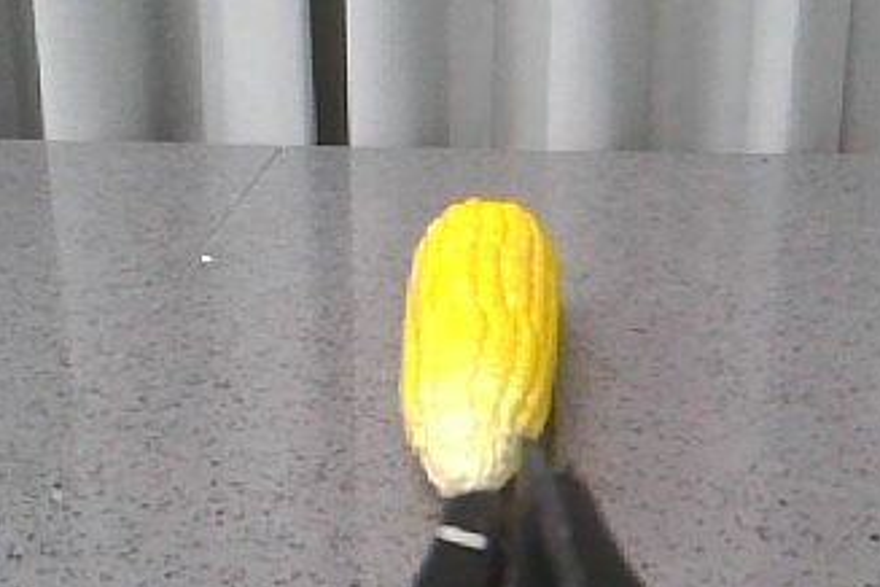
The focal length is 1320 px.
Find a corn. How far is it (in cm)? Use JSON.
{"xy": [488, 278], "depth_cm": 41.0}
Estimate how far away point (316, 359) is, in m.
0.46
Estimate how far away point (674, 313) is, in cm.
50.9
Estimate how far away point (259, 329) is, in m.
0.49
